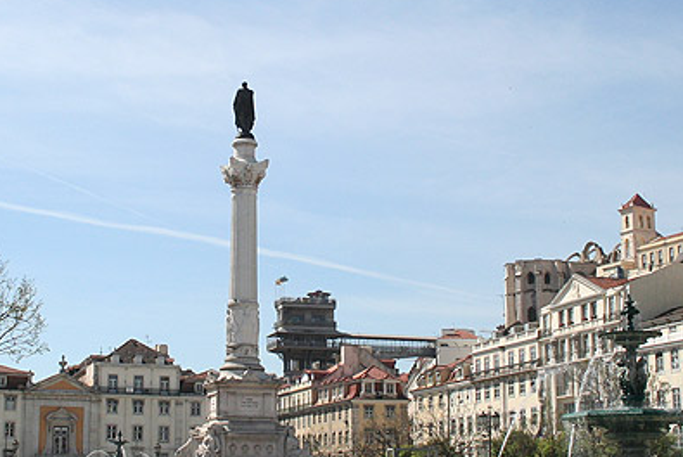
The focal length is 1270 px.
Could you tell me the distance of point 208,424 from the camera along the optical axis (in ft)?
215

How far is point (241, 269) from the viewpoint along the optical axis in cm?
6867

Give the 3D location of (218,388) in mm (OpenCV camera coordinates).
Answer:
(-6335, 8204, 65674)

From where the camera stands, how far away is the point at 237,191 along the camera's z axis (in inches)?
2736

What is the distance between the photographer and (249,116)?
73964 mm

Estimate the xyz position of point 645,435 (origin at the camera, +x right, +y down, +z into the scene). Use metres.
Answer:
(6.89, 4.68, 29.44)

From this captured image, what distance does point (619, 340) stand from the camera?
31109mm

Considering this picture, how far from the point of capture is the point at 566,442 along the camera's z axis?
7610 cm

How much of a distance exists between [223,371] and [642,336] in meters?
38.1

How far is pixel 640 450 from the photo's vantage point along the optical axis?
2955 centimetres

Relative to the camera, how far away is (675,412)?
30.0 m

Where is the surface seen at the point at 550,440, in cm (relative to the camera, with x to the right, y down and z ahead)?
(1235, 1251, 7657)

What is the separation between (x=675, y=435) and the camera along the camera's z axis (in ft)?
100.0
